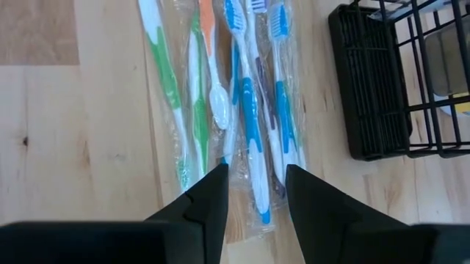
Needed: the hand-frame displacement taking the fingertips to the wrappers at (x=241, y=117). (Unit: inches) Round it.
0 to the left, 0 up, 3 forward
